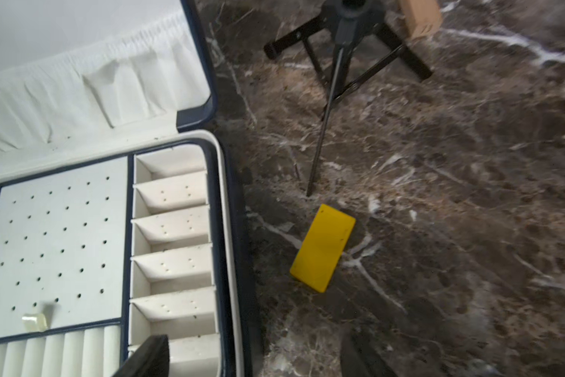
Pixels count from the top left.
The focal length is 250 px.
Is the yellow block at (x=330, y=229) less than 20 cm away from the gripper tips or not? Yes.
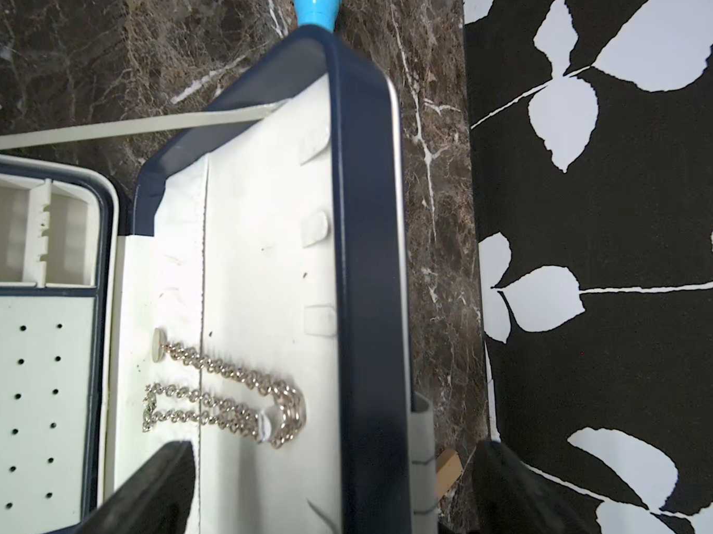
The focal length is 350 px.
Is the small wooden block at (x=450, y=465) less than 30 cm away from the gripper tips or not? No.
